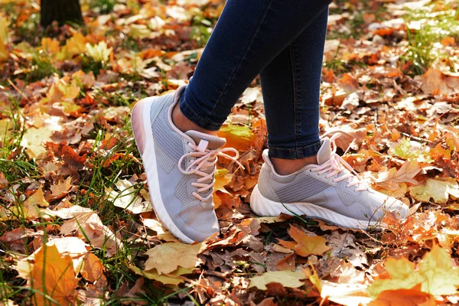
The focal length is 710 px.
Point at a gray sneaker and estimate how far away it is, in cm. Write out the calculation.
Pixel: (322, 192)
Edges: (258, 183), (406, 206)
Apparent size = sqrt((406 - 258)^2 + (206 - 183)^2) = 150 px
Real size: about 25.3 cm
Distance from the camera = focal length * real size / apparent size = 710 * 25.3 / 150 = 119.8 cm
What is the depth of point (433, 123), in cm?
149.5
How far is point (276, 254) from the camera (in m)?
1.12
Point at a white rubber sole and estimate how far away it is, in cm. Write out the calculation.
Pixel: (154, 171)
Edges: (138, 102), (181, 240)
Apparent size = sqrt((181 - 138)^2 + (240 - 102)^2) = 145 px
Real size: about 23.4 cm
Distance from the camera = focal length * real size / apparent size = 710 * 23.4 / 145 = 114.6 cm
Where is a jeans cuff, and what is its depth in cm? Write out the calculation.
Pixel: (295, 151)
Edges: (269, 154), (320, 148)
Apparent size = sqrt((320 - 269)^2 + (154 - 148)^2) = 51 px
Real size: about 8.4 cm
Distance from the camera = focal length * real size / apparent size = 710 * 8.4 / 51 = 116.9 cm
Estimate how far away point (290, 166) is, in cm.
119.0
